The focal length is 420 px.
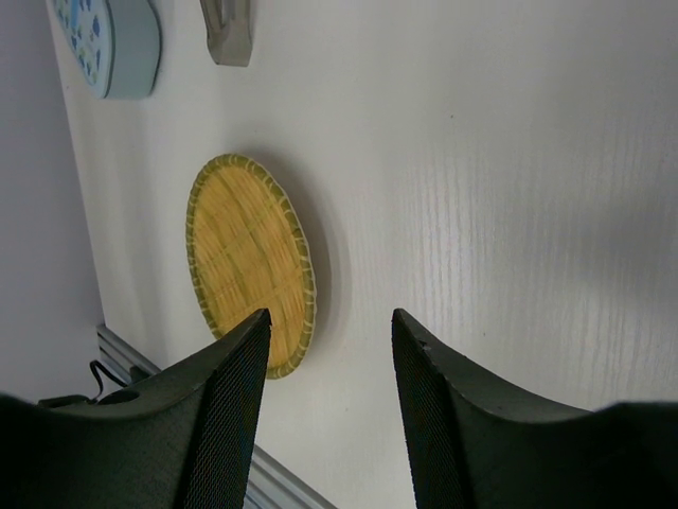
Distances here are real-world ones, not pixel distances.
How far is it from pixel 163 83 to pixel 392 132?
0.289m

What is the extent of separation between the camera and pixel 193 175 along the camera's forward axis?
39.8cm

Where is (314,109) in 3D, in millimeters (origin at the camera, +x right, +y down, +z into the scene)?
(-16, -95, 264)

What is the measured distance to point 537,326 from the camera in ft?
0.618

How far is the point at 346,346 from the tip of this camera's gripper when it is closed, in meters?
0.143

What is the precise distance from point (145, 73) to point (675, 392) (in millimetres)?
448

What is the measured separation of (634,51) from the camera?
14.5cm

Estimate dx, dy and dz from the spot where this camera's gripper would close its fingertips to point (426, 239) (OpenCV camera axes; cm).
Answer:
(5.1, -3.0, 7.4)

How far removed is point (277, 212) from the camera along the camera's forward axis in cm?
28.6

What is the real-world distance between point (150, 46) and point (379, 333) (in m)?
0.336

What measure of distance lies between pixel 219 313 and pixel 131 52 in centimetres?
24.9

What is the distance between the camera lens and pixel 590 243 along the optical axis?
0.166 metres

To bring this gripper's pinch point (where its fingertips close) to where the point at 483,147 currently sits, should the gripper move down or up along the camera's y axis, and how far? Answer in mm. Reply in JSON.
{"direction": "up", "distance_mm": 71}

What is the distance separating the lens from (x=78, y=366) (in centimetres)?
79.3

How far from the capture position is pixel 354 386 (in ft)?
0.946

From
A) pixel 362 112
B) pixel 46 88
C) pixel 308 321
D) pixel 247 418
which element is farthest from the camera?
pixel 46 88

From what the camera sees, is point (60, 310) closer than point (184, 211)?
No

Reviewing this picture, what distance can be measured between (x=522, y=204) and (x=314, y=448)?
260 mm

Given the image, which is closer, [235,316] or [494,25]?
[494,25]

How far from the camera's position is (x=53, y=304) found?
2.452 ft

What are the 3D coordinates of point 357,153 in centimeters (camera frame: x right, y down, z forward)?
(1.1, -6.2, 24.5)

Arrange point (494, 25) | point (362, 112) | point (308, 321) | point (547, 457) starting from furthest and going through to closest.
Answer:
point (308, 321)
point (362, 112)
point (494, 25)
point (547, 457)

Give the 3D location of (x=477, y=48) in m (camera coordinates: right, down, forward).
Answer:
(0.062, -0.094, 0.184)

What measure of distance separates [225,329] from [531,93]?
0.997 ft

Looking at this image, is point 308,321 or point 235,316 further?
point 235,316

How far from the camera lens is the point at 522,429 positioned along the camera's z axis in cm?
4.5

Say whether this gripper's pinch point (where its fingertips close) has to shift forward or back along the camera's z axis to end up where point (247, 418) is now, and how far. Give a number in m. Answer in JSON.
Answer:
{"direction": "back", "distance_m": 0.040}
